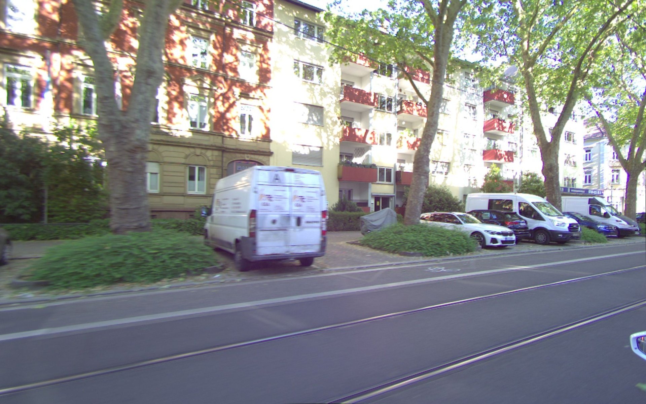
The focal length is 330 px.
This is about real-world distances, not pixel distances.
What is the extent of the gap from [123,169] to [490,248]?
12493mm

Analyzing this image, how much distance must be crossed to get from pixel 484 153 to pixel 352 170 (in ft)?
53.3

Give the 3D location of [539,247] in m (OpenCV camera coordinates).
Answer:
(9.08, 1.74, 14.06)

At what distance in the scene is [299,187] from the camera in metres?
8.05

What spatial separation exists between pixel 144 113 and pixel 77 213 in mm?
9105

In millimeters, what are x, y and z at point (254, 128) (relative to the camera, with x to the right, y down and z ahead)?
(-4507, -4637, 21124)

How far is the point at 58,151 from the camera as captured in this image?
1215 cm

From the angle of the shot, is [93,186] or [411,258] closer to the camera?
[411,258]

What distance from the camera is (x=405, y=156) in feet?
96.4

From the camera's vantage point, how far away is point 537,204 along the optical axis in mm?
16379

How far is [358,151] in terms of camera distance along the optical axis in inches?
1050

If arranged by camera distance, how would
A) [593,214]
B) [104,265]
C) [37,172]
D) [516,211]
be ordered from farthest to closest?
[593,214], [516,211], [37,172], [104,265]

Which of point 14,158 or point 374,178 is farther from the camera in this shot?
point 374,178

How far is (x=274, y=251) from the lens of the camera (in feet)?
25.5

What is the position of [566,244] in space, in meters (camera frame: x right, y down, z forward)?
(11.05, 1.79, 15.21)

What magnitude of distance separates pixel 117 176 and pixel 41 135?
8657 mm

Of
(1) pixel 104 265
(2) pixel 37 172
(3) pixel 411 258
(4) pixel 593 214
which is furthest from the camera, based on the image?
(4) pixel 593 214

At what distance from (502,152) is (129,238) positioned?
33.7 m

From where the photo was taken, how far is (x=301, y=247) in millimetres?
8107

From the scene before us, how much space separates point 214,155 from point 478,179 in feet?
83.2

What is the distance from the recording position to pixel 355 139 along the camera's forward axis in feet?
79.4

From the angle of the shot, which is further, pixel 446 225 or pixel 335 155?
pixel 335 155

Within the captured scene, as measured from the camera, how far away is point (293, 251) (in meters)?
7.99
